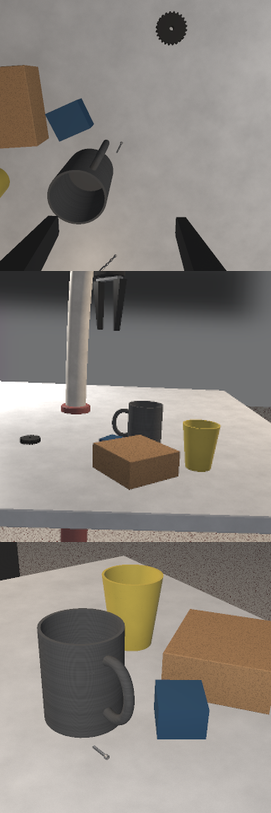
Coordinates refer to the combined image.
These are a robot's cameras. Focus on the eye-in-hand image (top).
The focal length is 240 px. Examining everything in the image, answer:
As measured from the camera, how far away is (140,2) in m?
0.354

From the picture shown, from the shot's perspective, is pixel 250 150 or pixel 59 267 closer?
pixel 250 150

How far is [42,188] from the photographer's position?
0.422m

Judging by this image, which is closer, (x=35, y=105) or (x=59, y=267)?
(x=35, y=105)

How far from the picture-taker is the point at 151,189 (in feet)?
1.387

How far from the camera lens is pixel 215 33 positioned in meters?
0.364

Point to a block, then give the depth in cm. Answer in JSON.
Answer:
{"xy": [70, 119], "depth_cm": 36.0}

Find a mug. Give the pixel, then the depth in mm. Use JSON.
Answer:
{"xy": [81, 188], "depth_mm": 418}

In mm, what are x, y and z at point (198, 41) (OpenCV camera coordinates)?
(97, -145, 366)

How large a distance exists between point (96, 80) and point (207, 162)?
231 mm

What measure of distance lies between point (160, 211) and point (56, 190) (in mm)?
189

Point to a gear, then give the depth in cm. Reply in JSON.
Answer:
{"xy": [176, 27], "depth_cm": 35.2}

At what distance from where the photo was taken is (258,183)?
1.381 ft

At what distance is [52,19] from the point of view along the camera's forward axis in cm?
35.9

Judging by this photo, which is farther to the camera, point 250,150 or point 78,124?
point 250,150

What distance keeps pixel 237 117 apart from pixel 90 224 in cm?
31.9

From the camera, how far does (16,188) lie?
0.422 m

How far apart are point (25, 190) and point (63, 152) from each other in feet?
0.334

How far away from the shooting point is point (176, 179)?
41.8 centimetres

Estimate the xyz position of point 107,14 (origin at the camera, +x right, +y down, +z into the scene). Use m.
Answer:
(-0.042, -0.181, 0.357)
